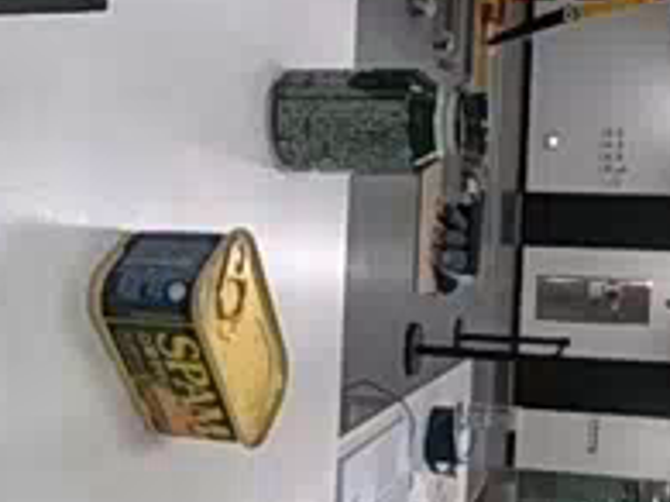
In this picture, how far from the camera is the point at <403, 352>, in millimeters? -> 4414 millimeters
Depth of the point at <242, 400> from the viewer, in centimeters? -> 32.4 centimeters
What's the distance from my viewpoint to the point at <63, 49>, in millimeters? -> 306 millimeters
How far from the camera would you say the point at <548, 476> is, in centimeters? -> 1052.1 centimeters
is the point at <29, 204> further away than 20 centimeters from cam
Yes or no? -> yes
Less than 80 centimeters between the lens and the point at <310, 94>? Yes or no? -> yes
